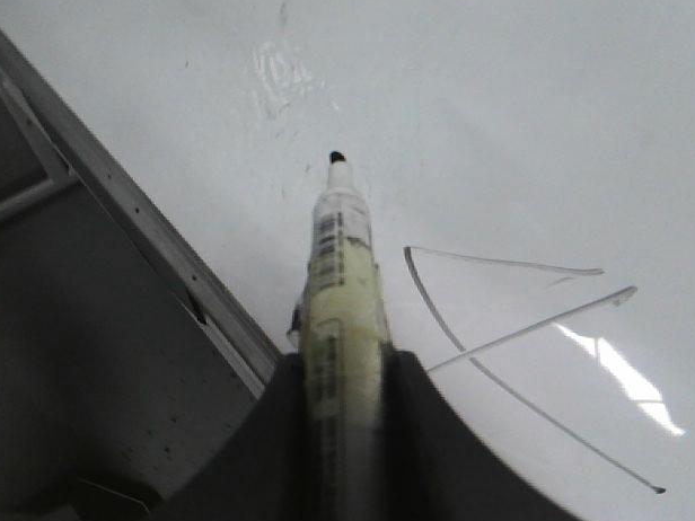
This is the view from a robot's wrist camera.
(1) What depth does the camera see point [457, 49] at? A rough figure will do.
Solution: About 26 cm.
(2) please estimate depth for point [47, 111]
A rough figure will do.
Solution: About 38 cm.
(3) Point [482, 370] and point [122, 298]: which one is nearer to the camera?
Solution: Point [482, 370].
